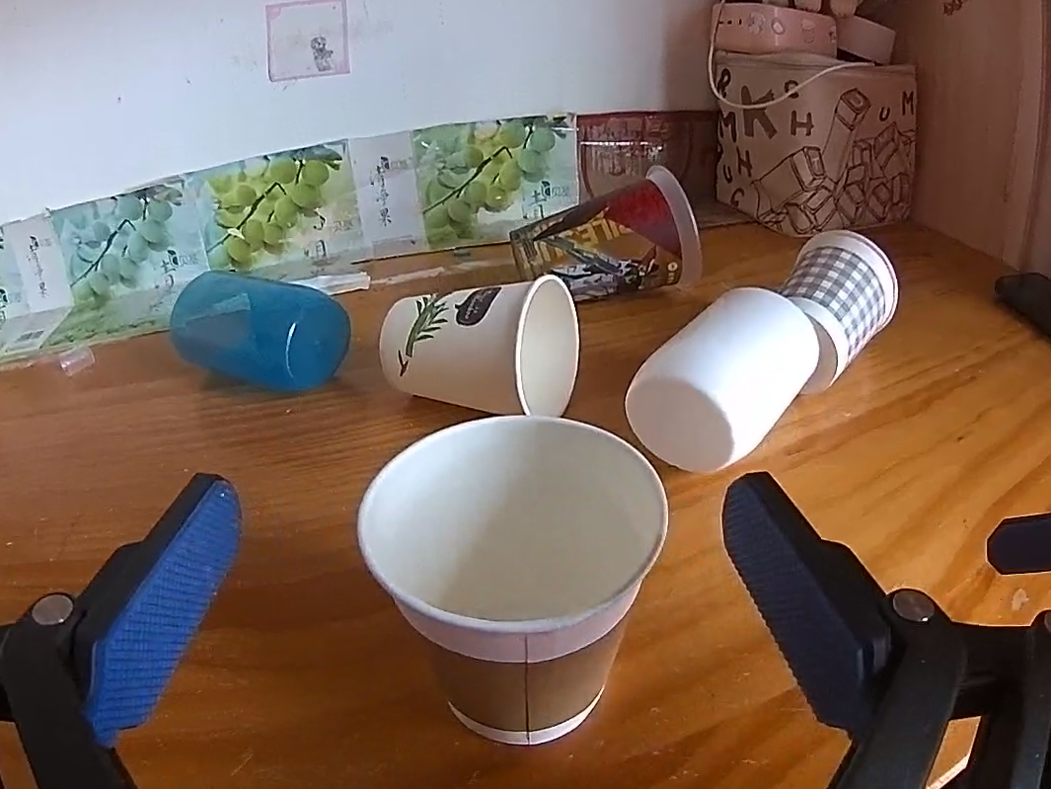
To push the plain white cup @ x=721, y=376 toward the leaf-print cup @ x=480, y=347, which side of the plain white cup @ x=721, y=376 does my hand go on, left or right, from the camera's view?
Right.
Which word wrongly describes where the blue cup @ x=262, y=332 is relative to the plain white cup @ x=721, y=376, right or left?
Right.
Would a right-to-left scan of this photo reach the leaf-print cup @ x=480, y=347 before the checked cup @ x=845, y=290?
No.
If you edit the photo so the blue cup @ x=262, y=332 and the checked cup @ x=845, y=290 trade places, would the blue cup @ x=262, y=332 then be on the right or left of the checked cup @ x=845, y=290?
Right.
